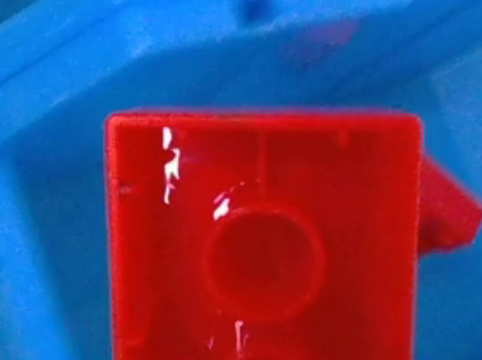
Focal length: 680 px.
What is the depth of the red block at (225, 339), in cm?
6.7
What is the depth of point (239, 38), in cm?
14.9
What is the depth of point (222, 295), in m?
0.063
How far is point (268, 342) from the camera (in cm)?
6.5
